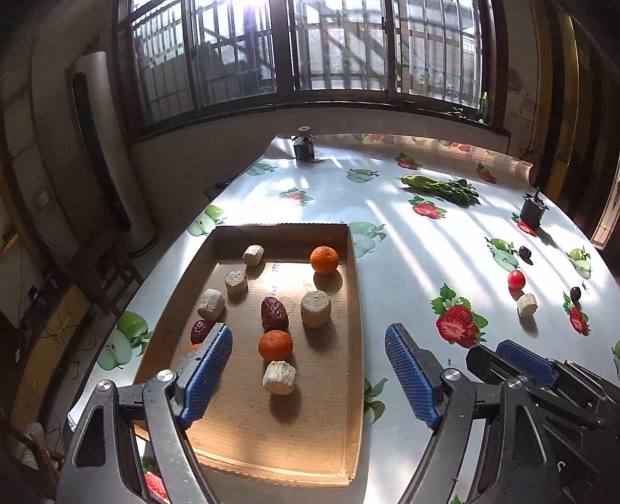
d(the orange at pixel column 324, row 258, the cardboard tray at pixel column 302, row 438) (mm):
199
